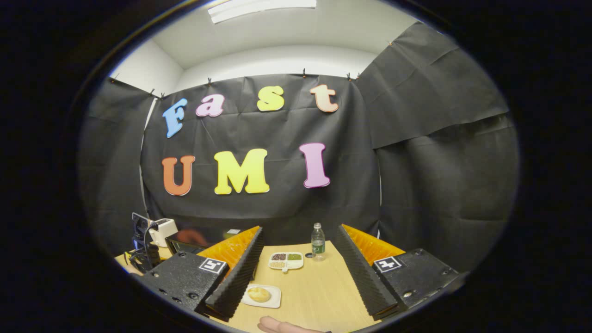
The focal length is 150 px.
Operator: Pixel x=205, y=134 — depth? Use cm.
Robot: 88.2 cm, roughly.
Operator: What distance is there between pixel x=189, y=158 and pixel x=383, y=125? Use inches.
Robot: Looks like 51.7 in.
